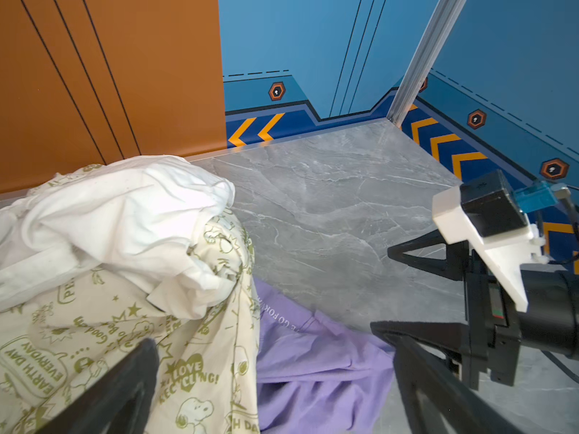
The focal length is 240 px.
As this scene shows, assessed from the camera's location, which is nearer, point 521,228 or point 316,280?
point 521,228

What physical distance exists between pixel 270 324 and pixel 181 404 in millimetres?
154

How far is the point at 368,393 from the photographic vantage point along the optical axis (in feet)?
1.059

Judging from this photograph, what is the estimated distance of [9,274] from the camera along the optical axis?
228mm

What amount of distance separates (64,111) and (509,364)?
67.0 centimetres

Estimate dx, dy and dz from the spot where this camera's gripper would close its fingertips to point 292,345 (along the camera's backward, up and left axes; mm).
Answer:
(-227, -108, -8)

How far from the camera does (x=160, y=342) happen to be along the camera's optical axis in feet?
0.886

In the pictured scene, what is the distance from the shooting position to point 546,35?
0.516 metres

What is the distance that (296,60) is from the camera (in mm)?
565

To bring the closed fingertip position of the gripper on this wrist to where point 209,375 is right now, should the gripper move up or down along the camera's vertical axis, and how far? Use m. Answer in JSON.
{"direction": "down", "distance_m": 0.100}

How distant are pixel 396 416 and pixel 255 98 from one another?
0.616 meters

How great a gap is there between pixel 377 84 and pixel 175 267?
0.765m

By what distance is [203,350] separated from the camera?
0.819 feet

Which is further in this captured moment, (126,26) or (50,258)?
(126,26)

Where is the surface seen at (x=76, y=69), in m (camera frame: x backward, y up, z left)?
(-0.388, 0.231, 0.356)

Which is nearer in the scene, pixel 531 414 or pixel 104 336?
pixel 104 336

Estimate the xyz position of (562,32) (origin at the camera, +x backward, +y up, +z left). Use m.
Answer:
(-0.497, 0.342, -0.538)

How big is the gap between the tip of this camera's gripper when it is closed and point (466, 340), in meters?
0.157

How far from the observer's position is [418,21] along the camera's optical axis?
2.122 ft

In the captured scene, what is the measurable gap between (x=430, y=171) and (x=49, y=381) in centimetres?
81.9

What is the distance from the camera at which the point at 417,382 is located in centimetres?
8.6

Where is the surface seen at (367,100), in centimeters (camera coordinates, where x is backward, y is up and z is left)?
(-76.3, 34.2, -24.0)

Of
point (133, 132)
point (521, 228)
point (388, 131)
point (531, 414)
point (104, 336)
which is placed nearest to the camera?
point (521, 228)

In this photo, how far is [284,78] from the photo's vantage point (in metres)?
0.581

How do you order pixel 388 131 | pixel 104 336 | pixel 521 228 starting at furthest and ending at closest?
1. pixel 388 131
2. pixel 104 336
3. pixel 521 228

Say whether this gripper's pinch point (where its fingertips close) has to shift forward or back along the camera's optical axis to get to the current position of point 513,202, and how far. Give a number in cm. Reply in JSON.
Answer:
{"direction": "forward", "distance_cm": 6.4}

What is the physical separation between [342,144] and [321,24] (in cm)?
27.1
